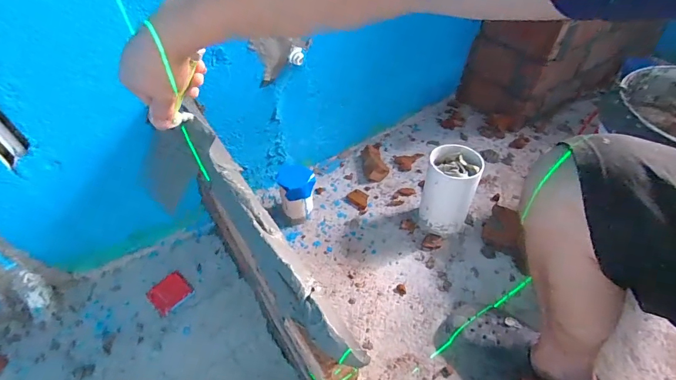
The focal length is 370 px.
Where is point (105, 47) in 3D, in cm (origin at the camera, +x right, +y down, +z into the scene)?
(-36.1, -22.0, 56.8)

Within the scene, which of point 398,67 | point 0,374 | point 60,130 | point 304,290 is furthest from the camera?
point 398,67

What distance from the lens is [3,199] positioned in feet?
2.05

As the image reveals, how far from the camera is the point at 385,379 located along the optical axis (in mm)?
667

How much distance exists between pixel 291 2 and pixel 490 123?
3.292 feet

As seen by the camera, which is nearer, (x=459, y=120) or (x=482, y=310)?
(x=482, y=310)

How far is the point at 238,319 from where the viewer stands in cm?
73.7

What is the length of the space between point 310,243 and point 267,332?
0.23 meters

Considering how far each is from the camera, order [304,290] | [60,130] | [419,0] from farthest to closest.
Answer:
[60,130]
[304,290]
[419,0]

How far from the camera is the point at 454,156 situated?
0.79m

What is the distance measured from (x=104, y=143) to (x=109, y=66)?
14.6 cm

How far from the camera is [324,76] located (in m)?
0.87

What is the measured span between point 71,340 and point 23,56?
1.678 feet

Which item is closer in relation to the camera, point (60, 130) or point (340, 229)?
point (60, 130)

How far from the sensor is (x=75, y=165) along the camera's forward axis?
2.159ft

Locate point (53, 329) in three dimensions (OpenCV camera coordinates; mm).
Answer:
(-563, 276, 724)

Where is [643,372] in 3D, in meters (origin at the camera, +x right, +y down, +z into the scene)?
(0.553, 0.329, 0.662)

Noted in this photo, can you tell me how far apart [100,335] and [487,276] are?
0.80 metres

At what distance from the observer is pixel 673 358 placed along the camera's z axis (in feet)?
2.19

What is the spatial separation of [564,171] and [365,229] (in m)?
0.56

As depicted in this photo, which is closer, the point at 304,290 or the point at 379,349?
the point at 304,290

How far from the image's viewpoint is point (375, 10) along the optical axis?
30.8 cm

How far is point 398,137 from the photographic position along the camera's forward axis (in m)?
1.11
